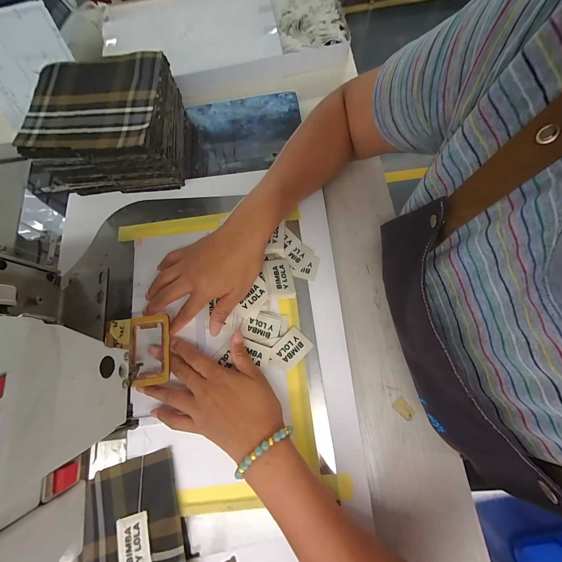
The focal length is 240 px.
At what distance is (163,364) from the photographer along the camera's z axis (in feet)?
0.942

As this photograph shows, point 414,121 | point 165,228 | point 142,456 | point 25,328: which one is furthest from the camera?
point 165,228

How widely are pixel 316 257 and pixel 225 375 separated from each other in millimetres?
185

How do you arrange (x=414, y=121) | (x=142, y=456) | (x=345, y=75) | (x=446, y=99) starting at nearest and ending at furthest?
(x=446, y=99) < (x=414, y=121) < (x=142, y=456) < (x=345, y=75)

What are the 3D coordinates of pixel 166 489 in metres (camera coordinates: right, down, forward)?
(-0.129, 0.235, 0.274)

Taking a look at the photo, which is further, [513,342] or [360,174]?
[360,174]

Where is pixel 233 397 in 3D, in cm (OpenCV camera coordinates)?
(-5.0, 12.2, 25.4)

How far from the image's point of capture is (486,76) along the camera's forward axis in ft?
0.584

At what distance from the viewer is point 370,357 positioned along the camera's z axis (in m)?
0.314

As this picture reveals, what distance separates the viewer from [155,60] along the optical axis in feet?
1.012

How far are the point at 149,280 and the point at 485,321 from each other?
37.7cm

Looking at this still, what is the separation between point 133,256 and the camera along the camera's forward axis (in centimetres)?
34.7

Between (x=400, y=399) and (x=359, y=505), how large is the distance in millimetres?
120

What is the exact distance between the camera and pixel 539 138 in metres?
0.157

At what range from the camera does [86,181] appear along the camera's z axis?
344mm

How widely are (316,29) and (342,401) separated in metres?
0.584

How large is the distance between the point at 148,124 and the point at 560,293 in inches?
15.93

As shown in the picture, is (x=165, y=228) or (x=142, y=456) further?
(x=165, y=228)

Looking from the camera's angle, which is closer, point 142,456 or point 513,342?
point 513,342

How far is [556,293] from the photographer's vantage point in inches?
6.01

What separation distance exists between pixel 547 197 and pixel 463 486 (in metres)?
0.319

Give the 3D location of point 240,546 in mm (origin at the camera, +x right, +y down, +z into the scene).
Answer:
(-43, 281, 259)

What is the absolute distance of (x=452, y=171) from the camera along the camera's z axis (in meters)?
0.209
